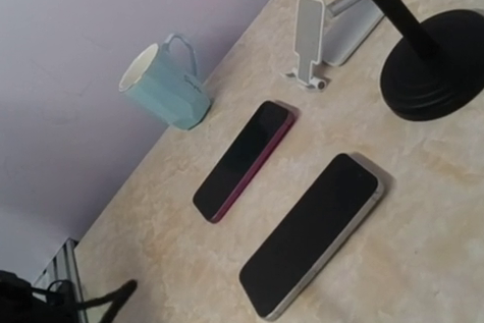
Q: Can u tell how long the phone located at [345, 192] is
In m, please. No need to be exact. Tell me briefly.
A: The length of the phone located at [345, 192] is about 0.15 m.
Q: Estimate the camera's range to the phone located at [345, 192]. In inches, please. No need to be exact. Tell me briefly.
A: The z-distance from the camera to the phone located at [345, 192] is 16 in.
